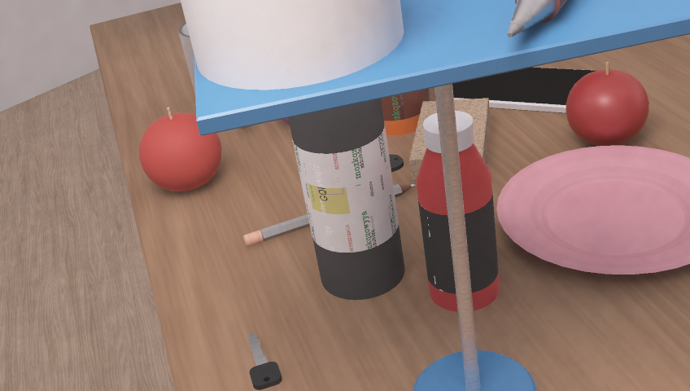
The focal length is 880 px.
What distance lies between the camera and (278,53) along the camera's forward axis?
0.339 meters

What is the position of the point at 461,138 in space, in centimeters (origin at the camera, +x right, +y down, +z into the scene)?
(6.9, -3.3, 51.6)

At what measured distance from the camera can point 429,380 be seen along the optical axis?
20.19 inches

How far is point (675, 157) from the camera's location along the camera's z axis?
0.664 m

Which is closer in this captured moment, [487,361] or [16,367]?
[487,361]

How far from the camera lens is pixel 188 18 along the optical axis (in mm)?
357

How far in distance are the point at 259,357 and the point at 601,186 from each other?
0.292m

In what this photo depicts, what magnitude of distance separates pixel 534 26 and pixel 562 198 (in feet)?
1.040

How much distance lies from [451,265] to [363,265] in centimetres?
6.3

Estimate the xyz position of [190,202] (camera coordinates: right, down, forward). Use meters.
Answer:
(-0.131, 0.006, 0.745)

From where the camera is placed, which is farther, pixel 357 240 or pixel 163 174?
pixel 163 174

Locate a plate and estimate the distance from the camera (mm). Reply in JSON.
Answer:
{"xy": [602, 209], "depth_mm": 639}

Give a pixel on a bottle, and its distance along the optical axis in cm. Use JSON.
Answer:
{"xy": [473, 217], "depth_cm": 53.5}

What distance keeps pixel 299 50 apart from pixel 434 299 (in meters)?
0.284

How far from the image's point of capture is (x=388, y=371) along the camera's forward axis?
53.5 cm

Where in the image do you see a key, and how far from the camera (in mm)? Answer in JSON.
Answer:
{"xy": [263, 368], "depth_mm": 549}

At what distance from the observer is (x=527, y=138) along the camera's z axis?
0.751 m

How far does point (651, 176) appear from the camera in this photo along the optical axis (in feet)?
2.164

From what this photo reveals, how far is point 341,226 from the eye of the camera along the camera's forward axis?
0.568 meters

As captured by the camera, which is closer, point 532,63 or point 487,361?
point 532,63
